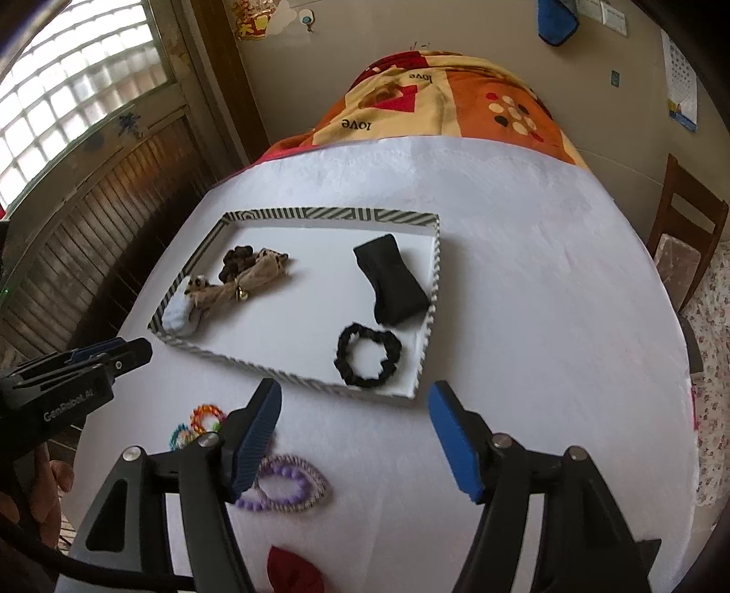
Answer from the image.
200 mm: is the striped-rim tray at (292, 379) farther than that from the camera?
Yes
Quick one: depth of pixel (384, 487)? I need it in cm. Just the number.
19.5
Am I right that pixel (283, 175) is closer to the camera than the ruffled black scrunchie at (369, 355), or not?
No
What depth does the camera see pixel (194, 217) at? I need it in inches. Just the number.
18.5
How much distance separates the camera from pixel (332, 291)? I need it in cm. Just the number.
31.6
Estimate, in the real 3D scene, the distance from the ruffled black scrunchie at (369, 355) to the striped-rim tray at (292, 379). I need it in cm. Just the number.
7.7
